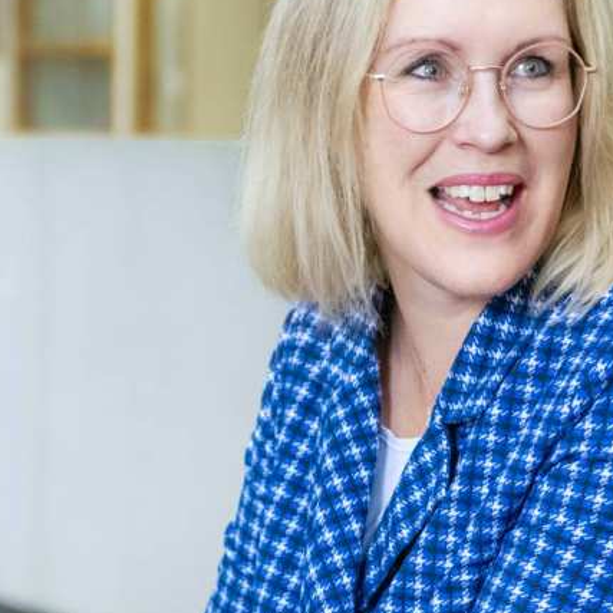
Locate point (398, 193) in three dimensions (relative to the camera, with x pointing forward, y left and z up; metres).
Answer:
(1.81, -0.07, 0.08)

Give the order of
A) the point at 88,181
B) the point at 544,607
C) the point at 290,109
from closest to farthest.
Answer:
the point at 544,607, the point at 290,109, the point at 88,181

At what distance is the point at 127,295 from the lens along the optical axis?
11.6ft

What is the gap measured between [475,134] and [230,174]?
1.65 m

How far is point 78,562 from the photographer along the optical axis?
145 inches

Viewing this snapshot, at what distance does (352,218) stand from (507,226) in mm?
160

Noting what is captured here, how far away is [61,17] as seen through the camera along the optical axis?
10717 millimetres

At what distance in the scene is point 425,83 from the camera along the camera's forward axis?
180cm

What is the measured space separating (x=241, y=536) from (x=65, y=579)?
1.83m

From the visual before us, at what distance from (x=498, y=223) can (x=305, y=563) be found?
11.3 inches

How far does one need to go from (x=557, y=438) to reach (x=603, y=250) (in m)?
0.15

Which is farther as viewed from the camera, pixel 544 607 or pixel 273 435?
pixel 273 435

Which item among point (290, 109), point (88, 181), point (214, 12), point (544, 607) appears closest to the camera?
point (544, 607)

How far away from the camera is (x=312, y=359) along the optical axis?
1.91 m

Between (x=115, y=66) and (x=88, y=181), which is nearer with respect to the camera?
(x=88, y=181)

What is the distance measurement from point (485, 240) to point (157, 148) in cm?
178

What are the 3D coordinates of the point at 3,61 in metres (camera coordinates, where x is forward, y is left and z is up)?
(11.04, 1.35, 1.10)

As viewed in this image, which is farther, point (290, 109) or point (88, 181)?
point (88, 181)

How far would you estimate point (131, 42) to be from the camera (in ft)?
33.7

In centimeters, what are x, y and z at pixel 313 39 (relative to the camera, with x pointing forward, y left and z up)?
(183, -1, 20)

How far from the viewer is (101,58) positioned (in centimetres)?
1048

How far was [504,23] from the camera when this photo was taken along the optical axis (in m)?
1.78

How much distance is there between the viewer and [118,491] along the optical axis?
364 cm
